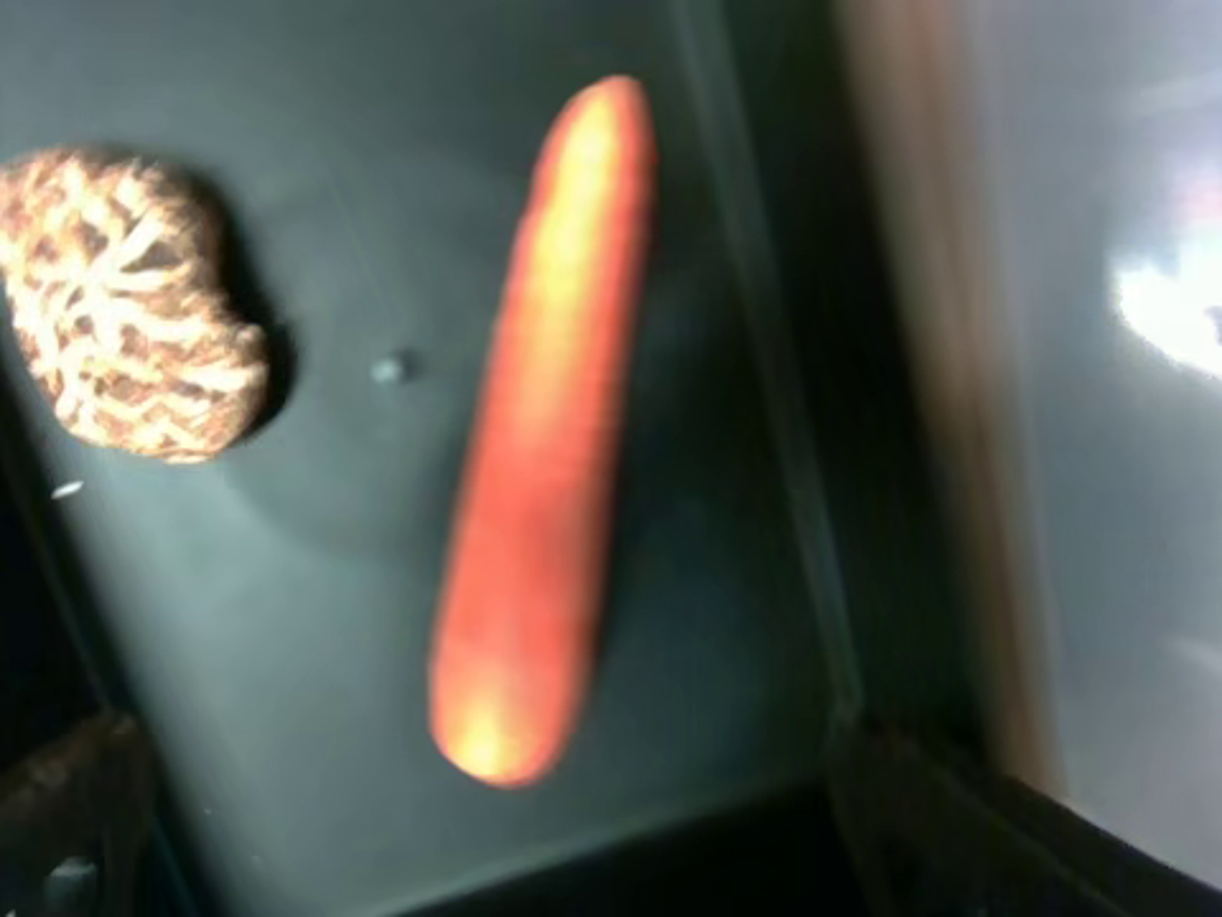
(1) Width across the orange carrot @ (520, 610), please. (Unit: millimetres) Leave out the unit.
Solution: 29
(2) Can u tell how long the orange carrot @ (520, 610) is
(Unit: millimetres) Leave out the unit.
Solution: 155
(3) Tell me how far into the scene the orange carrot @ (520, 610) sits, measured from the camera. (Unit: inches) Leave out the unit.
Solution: 7.1
